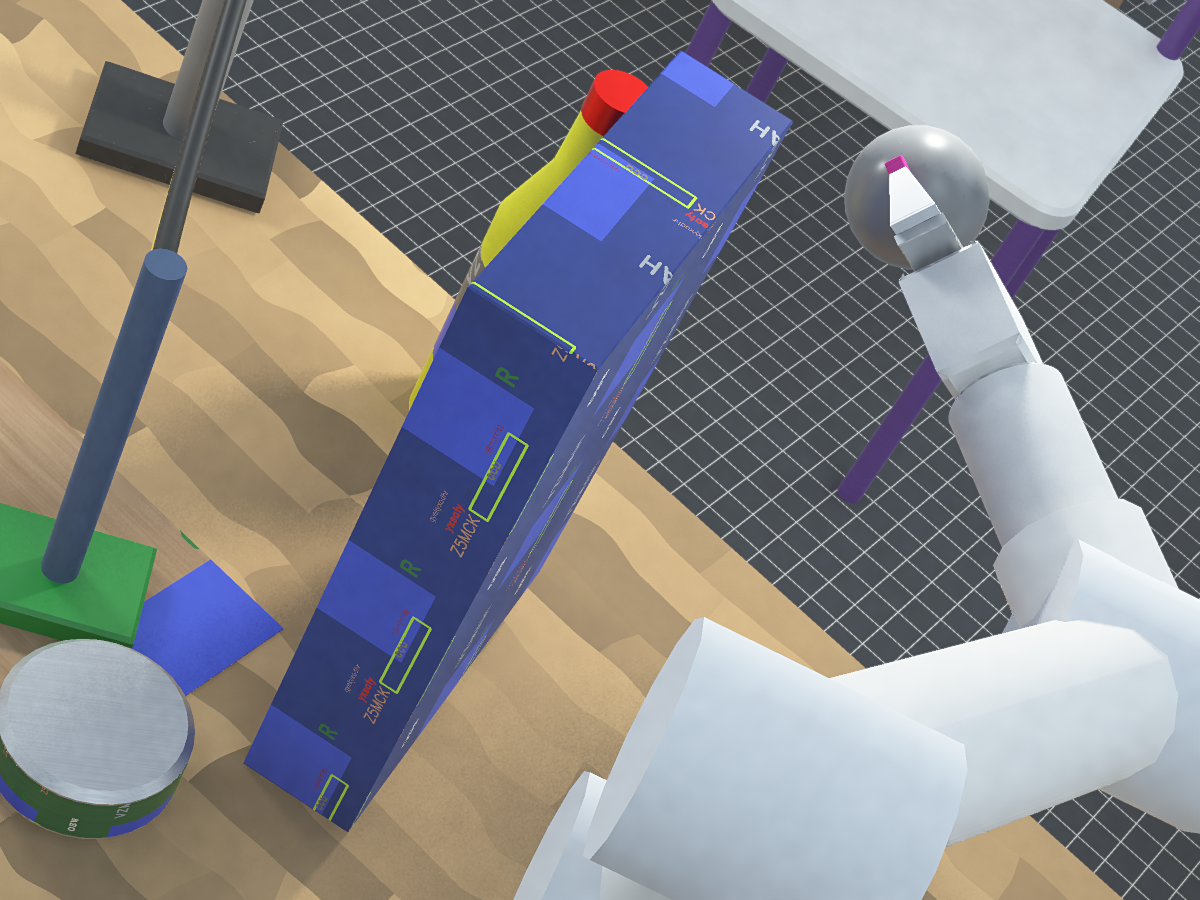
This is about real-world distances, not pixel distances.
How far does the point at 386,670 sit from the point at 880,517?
5.778 feet

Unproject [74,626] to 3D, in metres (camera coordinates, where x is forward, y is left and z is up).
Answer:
(1.106, 0.234, -0.079)

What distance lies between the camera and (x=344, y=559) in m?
1.01

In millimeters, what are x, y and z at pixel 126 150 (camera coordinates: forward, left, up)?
(1322, 252, 159)

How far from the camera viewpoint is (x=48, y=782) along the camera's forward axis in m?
1.03

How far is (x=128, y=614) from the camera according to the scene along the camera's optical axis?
112.0cm

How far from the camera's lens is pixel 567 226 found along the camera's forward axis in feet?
3.09

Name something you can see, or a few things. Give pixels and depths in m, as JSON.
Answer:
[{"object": "box", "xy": [512, 431], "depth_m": 0.929}, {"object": "can", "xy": [91, 738], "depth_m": 1.045}]

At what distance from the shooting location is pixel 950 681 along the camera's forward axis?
2.827 ft

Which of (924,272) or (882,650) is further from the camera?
(882,650)

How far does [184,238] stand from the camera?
1.32 meters

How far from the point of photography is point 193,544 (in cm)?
118.0

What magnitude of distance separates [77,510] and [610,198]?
28.9cm

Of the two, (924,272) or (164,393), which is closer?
(924,272)

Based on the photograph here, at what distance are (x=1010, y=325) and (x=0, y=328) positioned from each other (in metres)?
0.50

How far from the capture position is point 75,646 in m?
1.07

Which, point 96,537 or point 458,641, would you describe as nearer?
point 458,641

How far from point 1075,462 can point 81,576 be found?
1.460 feet
